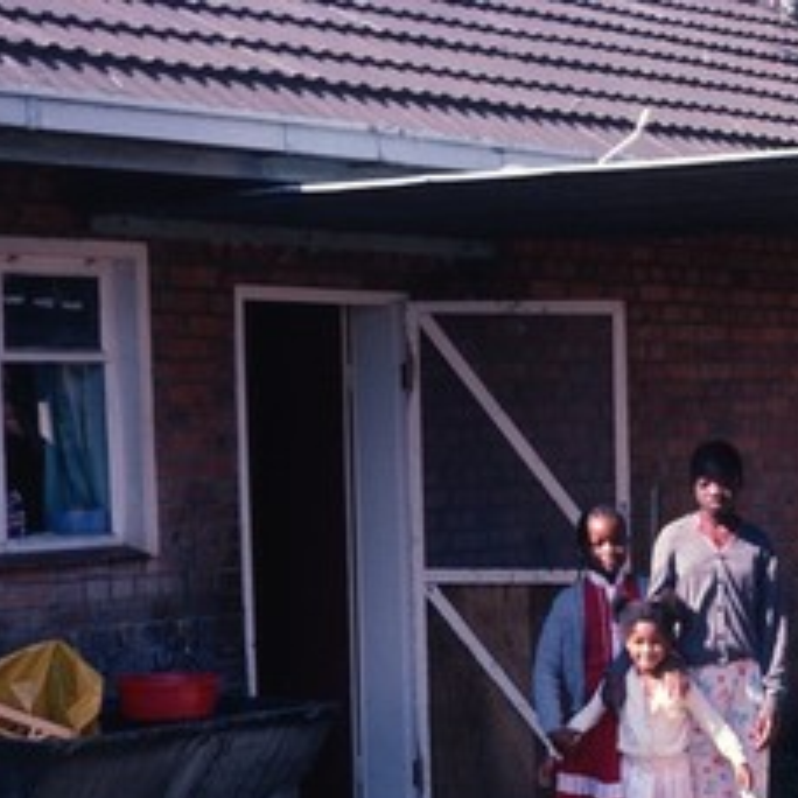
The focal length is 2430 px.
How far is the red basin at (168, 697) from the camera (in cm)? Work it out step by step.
Edges: (116, 699), (220, 693)
Real size ≈ 36.0 cm
Apparent size = √((220 - 116)² + (699 - 693)²) = 104 px
Depth = focal length × real size / apparent size = 2430 × 36.0 / 104 = 841.2 cm
